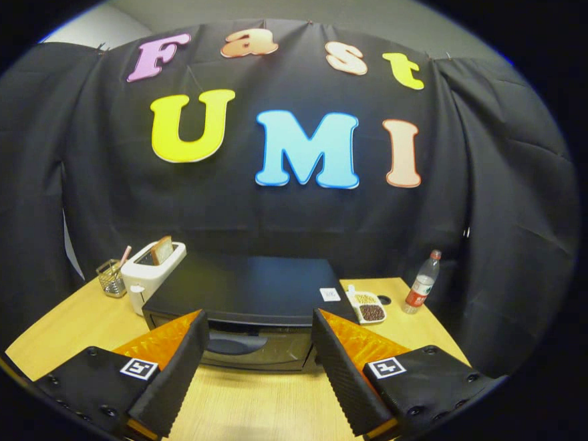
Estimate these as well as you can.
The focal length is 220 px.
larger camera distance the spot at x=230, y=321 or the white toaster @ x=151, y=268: the white toaster @ x=151, y=268
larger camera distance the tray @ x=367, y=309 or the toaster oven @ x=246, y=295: the tray
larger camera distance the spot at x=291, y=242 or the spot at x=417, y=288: the spot at x=291, y=242
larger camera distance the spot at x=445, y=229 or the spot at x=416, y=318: the spot at x=445, y=229
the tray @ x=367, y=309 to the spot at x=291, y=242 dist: 38 cm
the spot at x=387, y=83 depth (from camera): 67 cm
